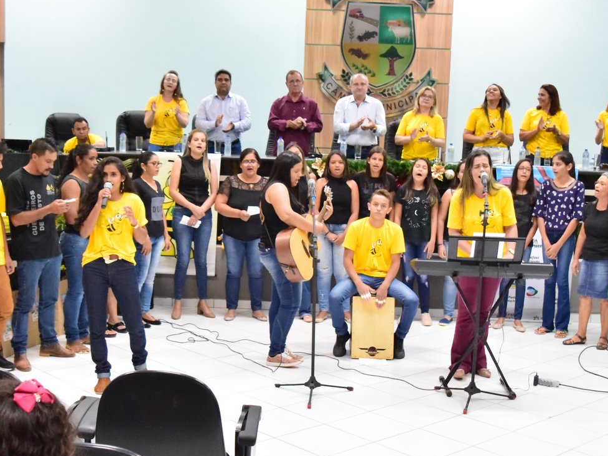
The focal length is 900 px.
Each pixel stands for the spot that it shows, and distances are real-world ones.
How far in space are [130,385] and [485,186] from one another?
13.8ft

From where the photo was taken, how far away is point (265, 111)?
1242 centimetres

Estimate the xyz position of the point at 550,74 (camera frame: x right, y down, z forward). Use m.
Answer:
(3.33, -2.07, 12.22)

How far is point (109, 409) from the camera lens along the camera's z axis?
9.80 ft

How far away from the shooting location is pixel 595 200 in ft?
27.5

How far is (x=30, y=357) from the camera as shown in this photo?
6.59 metres

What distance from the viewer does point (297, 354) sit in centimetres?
696

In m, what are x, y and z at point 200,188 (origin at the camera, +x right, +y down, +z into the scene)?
(-0.95, -0.36, 8.26)

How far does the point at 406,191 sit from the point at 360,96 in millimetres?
2052

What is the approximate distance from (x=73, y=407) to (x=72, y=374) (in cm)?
283

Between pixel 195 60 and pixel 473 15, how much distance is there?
380 cm

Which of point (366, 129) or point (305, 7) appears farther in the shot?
point (305, 7)

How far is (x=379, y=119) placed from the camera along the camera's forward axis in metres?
10.0

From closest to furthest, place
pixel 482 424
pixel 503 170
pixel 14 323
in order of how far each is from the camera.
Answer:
pixel 482 424, pixel 14 323, pixel 503 170

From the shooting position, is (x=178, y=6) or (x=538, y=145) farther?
(x=178, y=6)

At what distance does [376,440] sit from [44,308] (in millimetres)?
2867

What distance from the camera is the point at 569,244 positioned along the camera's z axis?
8.07 meters

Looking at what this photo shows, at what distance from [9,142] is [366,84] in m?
4.64

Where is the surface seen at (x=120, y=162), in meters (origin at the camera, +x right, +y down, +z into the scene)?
(-1.17, -0.42, 5.74)

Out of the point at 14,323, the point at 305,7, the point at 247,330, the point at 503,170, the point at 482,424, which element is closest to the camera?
the point at 482,424

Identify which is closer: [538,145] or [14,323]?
[14,323]

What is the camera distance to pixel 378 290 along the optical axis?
21.4 ft

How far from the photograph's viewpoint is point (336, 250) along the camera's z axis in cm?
769
